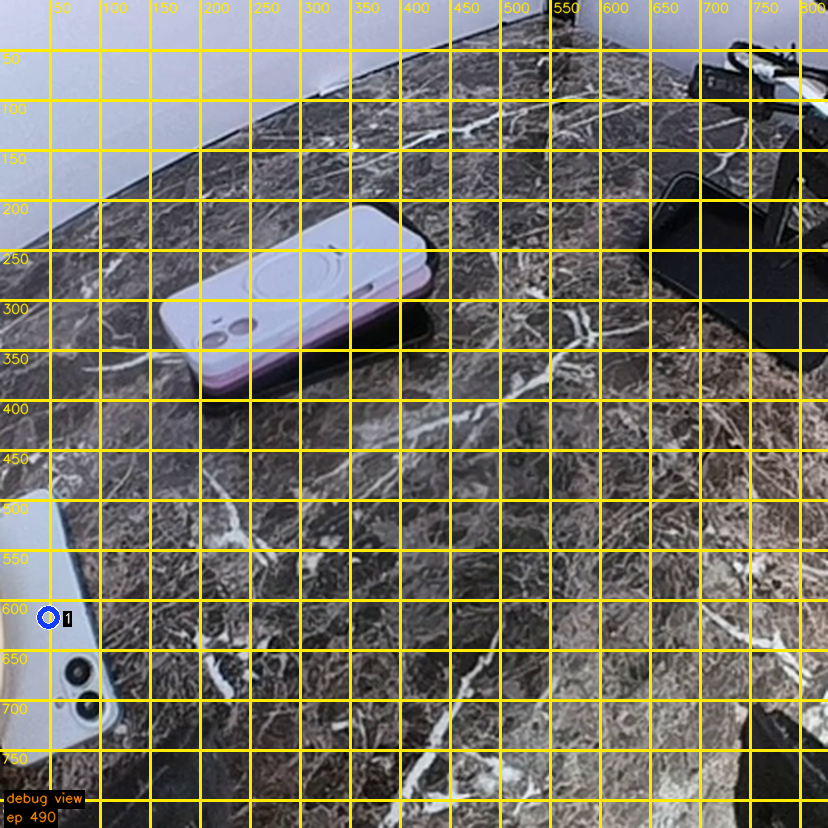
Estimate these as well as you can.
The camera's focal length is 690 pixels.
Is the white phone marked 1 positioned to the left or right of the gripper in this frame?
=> left
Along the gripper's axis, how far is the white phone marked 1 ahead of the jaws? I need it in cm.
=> 15
